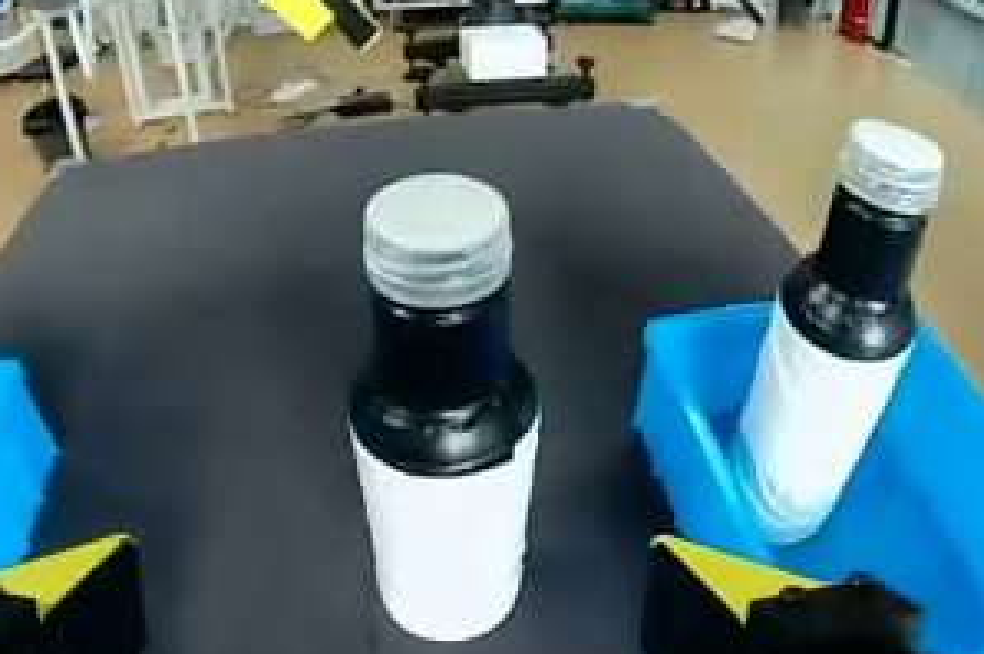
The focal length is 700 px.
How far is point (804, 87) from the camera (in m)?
2.83
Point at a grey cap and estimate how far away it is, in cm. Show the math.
Pixel: (437, 229)
Opposite edges: (364, 241), (510, 241)
Size in the image = 510 − 364 = 146 px
True size ≈ 3.8 cm
Distance = focal length × true size / size in the image = 700 × 3.8 / 146 = 18.2 cm
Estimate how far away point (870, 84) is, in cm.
289.7
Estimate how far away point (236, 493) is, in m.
0.35
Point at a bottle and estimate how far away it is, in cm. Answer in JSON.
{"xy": [840, 335], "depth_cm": 23.1}
